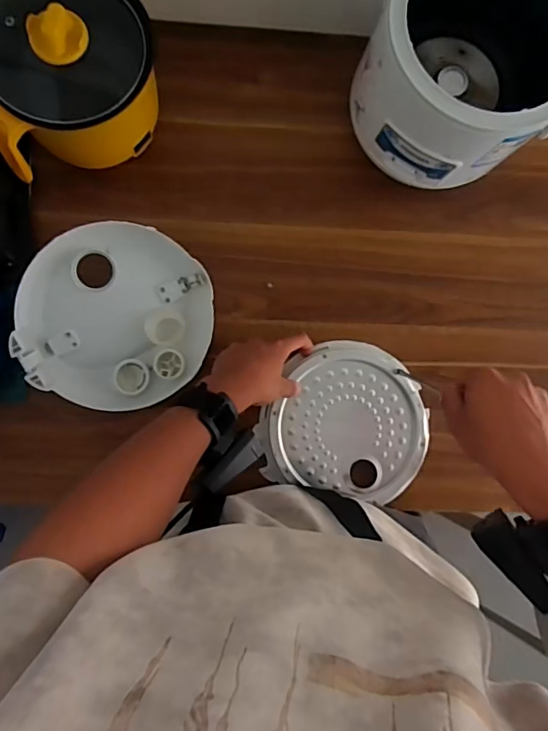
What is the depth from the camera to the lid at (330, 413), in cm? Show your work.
Opposite edges: (253, 428), (429, 428)
Real size parallel to the image plane ~ 20.9 cm
Size in the image = 429 - 253 = 176 px
Focal length ~ 510 px
Distance = focal length * real size / size in the image = 510 * 20.9 / 176 = 60.6 cm
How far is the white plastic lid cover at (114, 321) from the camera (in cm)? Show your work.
Opposite edges: (13, 316), (214, 316)
Real size parallel to the image plane ~ 22.6 cm
Size in the image = 214 - 13 = 201 px
Distance = focal length * real size / size in the image = 510 * 22.6 / 201 = 57.3 cm
